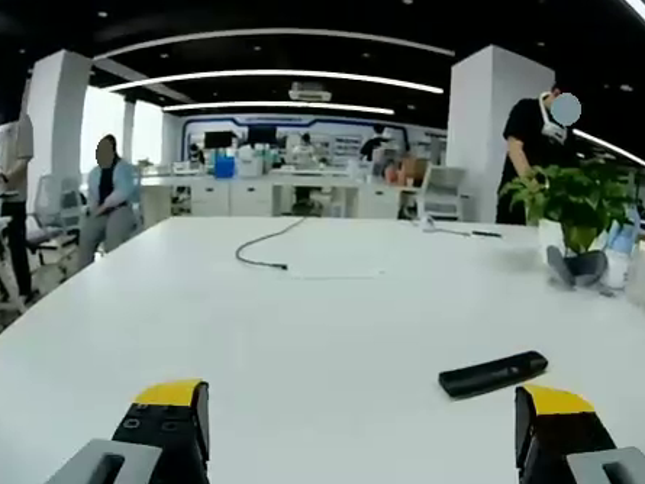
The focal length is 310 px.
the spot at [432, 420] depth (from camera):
24.4 centimeters
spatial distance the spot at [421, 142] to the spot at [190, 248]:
441.8 centimeters
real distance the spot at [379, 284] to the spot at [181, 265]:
42.0 centimeters
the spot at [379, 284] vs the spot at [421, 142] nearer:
the spot at [379, 284]
